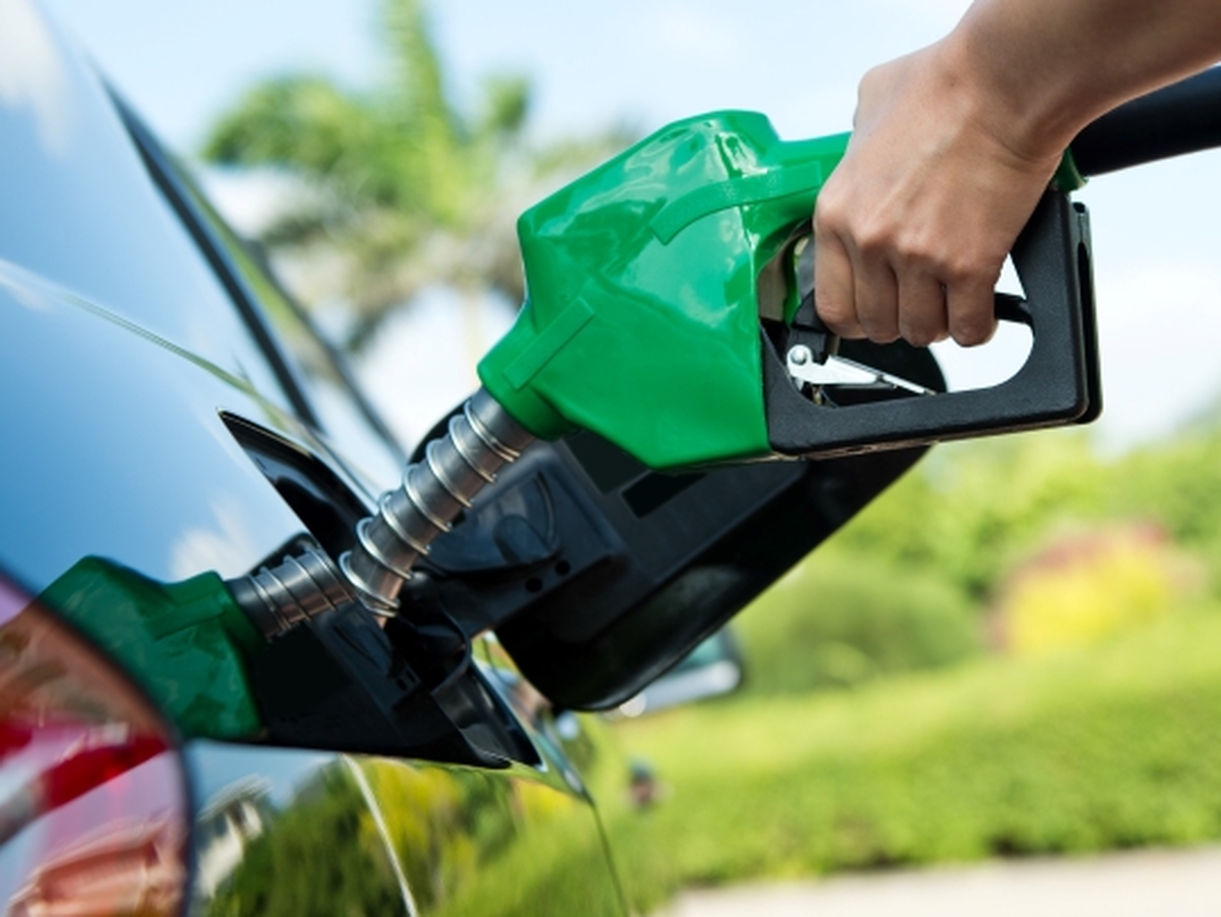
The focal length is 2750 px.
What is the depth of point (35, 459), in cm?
85.9
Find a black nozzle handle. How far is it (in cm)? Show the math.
Pixel: (974, 407)
Opposite edges: (779, 452), (1090, 300)
Apparent size = √((1090 − 779)² + (452 − 300)²) = 346 px
Real size ≈ 12.4 cm
Depth = focal length × real size / apparent size = 2750 × 12.4 / 346 = 98.6 cm
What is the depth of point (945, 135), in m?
0.950
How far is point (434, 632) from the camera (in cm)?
108.0
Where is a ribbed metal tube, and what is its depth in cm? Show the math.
Pixel: (432, 500)
Opposite edges: (357, 591), (502, 409)
Apparent size = √((502 − 357)² + (591 − 409)²) = 233 px
Real size ≈ 8.9 cm
Depth = focal length × real size / apparent size = 2750 × 8.9 / 233 = 105.0 cm
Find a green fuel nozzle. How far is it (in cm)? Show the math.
Pixel: (718, 337)
Opposite edges: (364, 527), (1085, 255)
Apparent size = √((1085 − 364)² + (527 − 255)²) = 771 px
Real size ≈ 29.2 cm
Depth = focal length × real size / apparent size = 2750 × 29.2 / 771 = 104.2 cm
